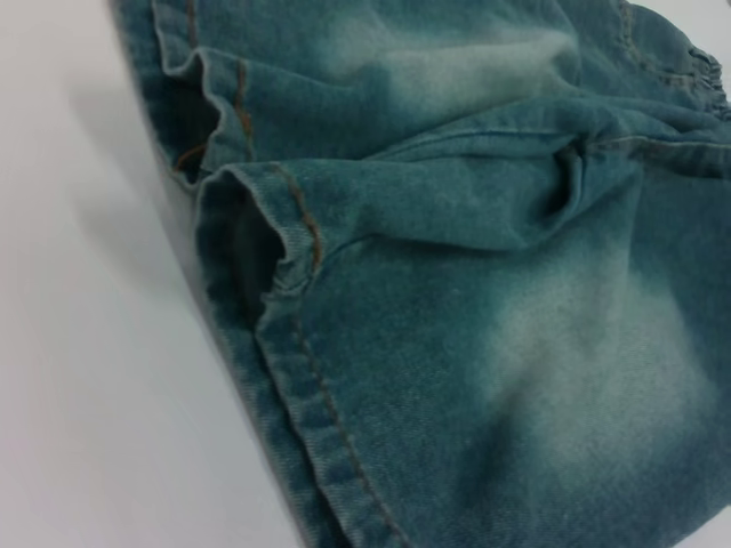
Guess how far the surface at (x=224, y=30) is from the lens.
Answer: Around 27.5 centimeters
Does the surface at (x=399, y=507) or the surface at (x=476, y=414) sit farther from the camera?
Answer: The surface at (x=476, y=414)
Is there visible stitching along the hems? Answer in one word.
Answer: Yes
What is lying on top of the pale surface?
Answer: A blue denim garment
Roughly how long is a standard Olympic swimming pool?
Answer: 50 metres
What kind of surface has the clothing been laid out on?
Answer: It is on a plain, smooth white surface.
